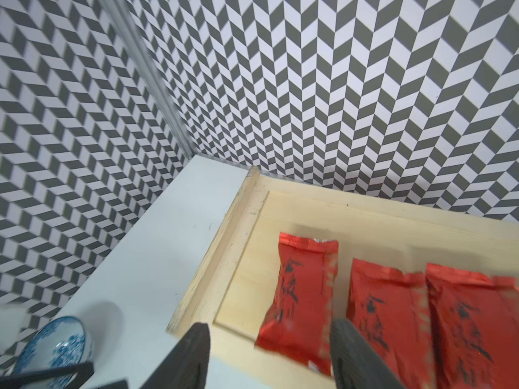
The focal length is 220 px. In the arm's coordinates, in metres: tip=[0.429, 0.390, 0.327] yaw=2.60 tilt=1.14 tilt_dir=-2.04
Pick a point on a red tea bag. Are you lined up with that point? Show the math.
Red tea bag: at (388, 313)
Spot straight below the gripper: (270, 350)
Error right in the picture ≈ 0.084 m
Error up in the picture ≈ 0.019 m
Picture right, in the arm's axes = (cos(yaw), sin(yaw)) = (cos(2.60), sin(2.60)) = (-0.857, 0.516)
Picture up, in the arm's axes = (-sin(yaw), cos(yaw)) = (-0.516, -0.857)
Move = error right * picture right + error up * picture up = 0.084 * (-0.857, 0.516) + 0.019 * (-0.516, -0.857) = (-0.082, 0.027) m
New position = tip + move = (0.429, 0.390) + (-0.082, 0.027) = (0.347, 0.417) m
Distance to move = sqrt((-0.082)^2 + 0.027^2) = 0.086 m
Lined up (within 0.02 m)? 0.086 >= 0.02, so no
